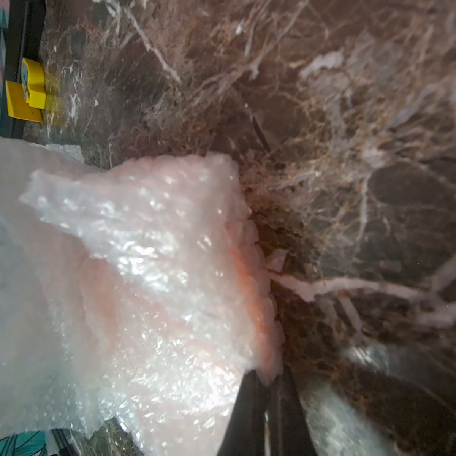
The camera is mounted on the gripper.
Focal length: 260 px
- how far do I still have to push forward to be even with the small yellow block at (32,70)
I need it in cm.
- About 29.8cm.
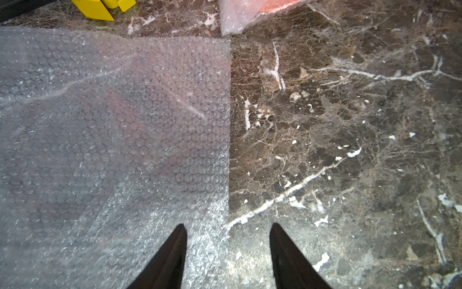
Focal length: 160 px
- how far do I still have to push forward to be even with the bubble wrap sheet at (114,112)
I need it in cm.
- About 14.2cm.
